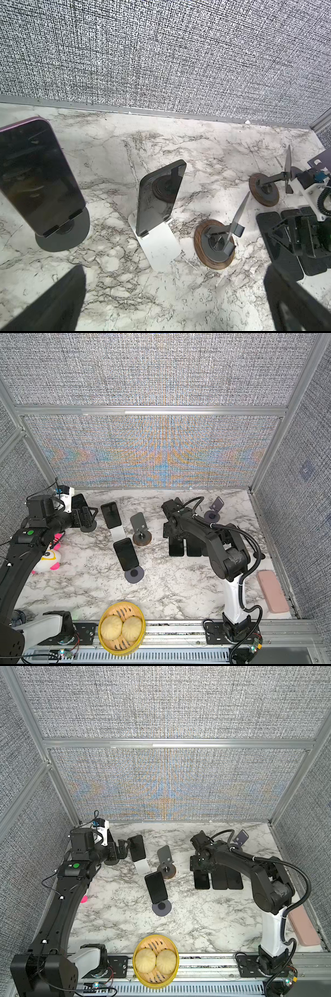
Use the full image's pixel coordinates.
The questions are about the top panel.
The real-world length of the pink-edged phone at pixel 27,175 comes to approximately 146 mm.
The z-distance from the camera to the pink-edged phone at pixel 27,175 is 211 mm.
